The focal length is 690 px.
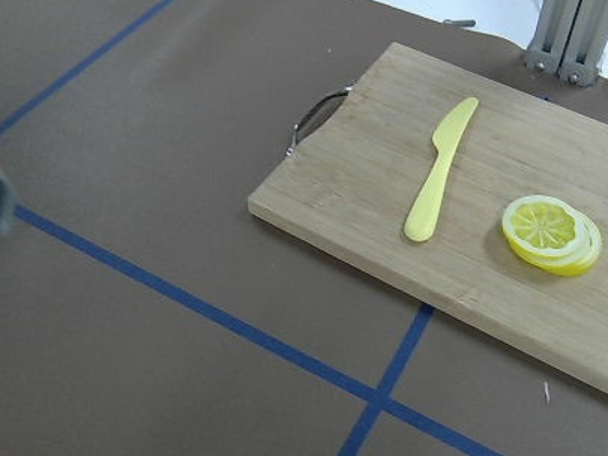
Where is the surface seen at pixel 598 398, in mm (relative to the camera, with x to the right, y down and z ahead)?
(192, 112, 440)

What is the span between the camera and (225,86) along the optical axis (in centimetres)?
64.8

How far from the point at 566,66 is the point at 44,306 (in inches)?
19.09

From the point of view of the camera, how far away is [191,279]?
20.13 inches

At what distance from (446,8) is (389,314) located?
572mm

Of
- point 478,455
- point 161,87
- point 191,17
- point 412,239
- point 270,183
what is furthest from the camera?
point 191,17

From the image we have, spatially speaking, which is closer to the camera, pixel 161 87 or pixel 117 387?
pixel 117 387

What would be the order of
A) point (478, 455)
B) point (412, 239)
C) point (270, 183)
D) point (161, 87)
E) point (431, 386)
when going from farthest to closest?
point (161, 87), point (270, 183), point (412, 239), point (431, 386), point (478, 455)

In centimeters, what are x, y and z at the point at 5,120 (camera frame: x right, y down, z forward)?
(-25.8, -9.3, 62.5)

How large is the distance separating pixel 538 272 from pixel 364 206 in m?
0.14

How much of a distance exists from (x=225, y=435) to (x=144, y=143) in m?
0.28

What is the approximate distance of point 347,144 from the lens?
1.878 ft

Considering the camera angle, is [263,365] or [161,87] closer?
[263,365]

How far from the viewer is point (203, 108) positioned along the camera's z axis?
2.065 feet

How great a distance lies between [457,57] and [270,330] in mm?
343

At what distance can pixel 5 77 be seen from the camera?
0.66 metres

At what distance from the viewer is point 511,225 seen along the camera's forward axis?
1.605 feet

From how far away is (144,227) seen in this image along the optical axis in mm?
544

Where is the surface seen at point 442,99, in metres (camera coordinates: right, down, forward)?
(0.122, -0.113, 0.605)

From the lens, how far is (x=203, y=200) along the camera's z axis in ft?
1.84

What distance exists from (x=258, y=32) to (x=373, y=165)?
22.8 centimetres

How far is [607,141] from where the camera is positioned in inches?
22.36

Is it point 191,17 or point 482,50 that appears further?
point 191,17
